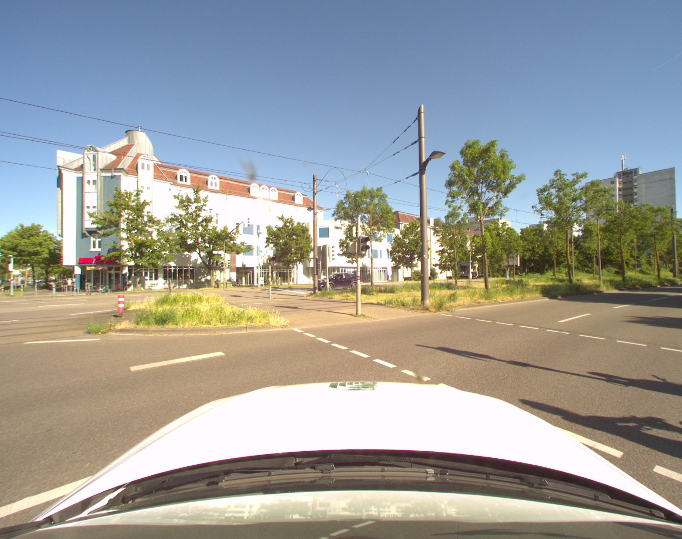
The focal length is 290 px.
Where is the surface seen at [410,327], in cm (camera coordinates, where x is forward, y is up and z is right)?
(818, -161, 195)

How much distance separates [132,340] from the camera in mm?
6941

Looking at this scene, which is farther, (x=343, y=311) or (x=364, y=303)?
(x=364, y=303)

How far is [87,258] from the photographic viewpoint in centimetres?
3437

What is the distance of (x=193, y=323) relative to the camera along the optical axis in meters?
8.14

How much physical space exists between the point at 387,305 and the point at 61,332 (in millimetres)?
10768

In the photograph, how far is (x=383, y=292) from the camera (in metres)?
21.1

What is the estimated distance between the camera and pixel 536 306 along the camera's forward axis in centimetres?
1291

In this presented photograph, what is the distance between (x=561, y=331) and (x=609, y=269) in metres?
86.5

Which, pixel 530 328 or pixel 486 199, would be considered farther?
pixel 486 199

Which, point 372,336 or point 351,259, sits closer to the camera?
point 372,336

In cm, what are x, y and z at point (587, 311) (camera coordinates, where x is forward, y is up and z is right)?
(1112, -162, 956)

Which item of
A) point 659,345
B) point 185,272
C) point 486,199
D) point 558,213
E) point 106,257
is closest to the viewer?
point 659,345

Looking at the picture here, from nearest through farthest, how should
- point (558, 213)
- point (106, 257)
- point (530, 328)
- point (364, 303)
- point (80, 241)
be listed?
point (530, 328), point (364, 303), point (558, 213), point (106, 257), point (80, 241)

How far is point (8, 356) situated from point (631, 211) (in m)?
36.4

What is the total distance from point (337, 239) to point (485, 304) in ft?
129

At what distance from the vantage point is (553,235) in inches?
1552

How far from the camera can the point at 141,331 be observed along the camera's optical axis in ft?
24.9

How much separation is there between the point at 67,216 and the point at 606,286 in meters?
52.6

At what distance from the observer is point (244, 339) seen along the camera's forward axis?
6.79 m

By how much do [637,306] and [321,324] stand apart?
1437 centimetres

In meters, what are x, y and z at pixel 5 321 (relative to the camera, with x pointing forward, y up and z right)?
(10.50, -1.79, -11.55)

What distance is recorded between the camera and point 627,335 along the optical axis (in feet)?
23.0
